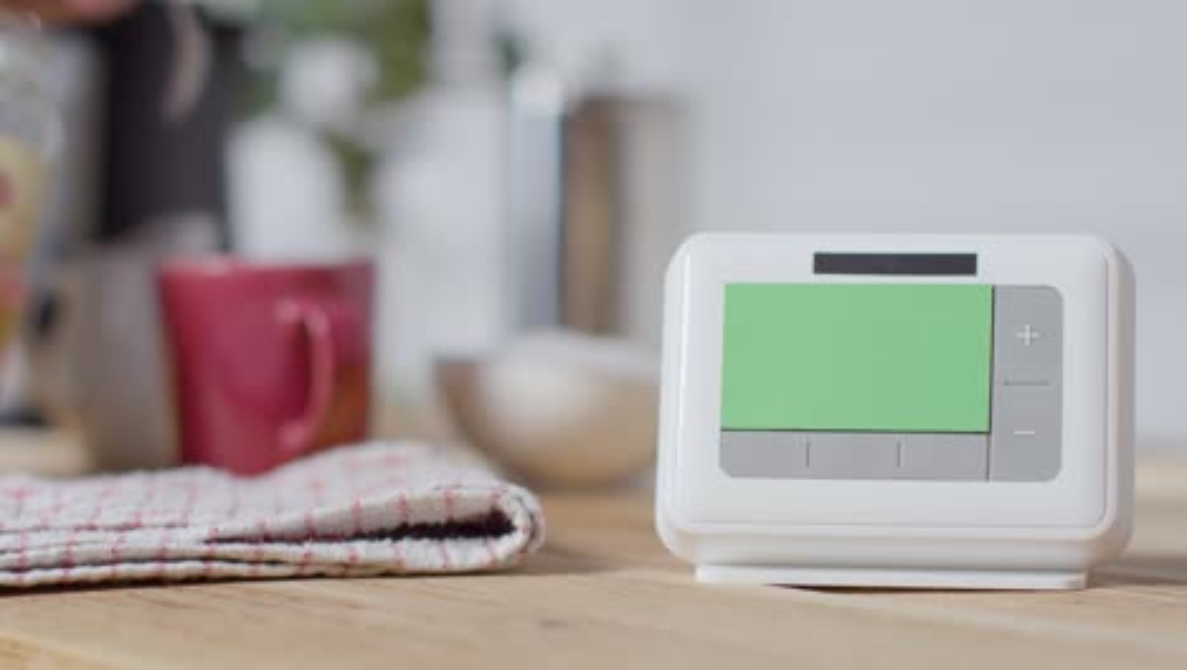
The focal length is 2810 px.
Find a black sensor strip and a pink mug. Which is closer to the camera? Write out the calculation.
Black sensor strip: at (896, 265), depth ≈ 86.1 cm
Pink mug: at (267, 359), depth ≈ 114.2 cm
Compare the depths: 86.1 < 114.2
Closer: black sensor strip
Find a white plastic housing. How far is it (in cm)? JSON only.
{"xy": [901, 508], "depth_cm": 83.7}
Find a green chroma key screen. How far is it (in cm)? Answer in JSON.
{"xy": [858, 359], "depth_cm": 85.8}
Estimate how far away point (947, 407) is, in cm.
84.8
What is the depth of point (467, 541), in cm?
88.5
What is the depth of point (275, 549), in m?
0.859
